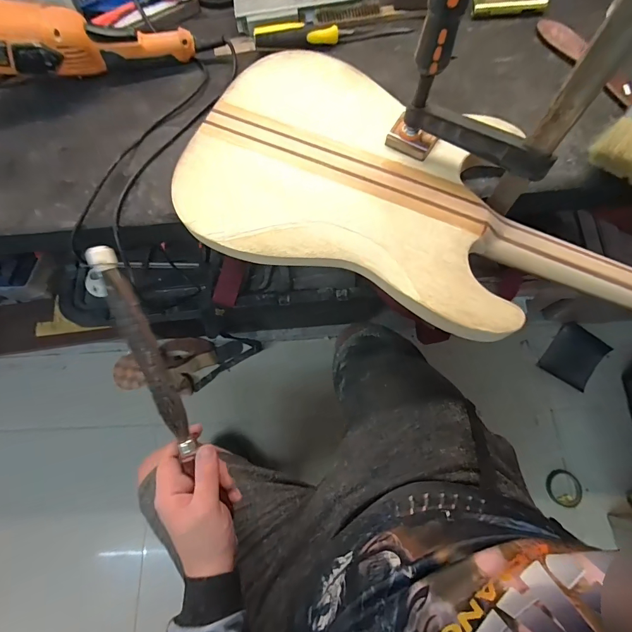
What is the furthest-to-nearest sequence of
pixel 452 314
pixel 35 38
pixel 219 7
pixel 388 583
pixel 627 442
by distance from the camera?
1. pixel 627 442
2. pixel 219 7
3. pixel 35 38
4. pixel 452 314
5. pixel 388 583

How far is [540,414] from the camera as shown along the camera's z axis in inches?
42.93

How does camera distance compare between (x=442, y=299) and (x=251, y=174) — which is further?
(x=251, y=174)

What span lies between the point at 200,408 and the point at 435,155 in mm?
1002

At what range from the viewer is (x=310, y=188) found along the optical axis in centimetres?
44.4

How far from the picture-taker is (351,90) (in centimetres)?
47.7

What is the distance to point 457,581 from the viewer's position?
0.918 feet

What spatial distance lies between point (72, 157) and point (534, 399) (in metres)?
1.261

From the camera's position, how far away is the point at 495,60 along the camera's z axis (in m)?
0.537

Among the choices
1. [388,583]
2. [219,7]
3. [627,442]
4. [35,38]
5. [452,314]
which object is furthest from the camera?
[627,442]

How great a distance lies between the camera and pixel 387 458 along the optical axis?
53.2cm

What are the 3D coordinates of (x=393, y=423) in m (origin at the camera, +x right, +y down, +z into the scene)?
(0.119, 0.165, 0.562)

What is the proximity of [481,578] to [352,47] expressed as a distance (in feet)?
2.234

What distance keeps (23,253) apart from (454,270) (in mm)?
1345

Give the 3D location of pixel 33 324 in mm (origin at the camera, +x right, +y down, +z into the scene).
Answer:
(-943, 28, 1215)

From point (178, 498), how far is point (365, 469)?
0.861 feet

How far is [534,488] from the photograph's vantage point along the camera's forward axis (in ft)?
3.376

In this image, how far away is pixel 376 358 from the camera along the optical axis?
0.653 m

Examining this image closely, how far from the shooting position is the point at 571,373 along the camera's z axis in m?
1.110

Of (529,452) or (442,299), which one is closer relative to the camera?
(442,299)

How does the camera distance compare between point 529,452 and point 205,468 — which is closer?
point 205,468

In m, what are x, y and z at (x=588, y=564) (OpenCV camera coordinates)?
(0.171, 0.156, 0.229)

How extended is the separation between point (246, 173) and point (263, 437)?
2.880 feet
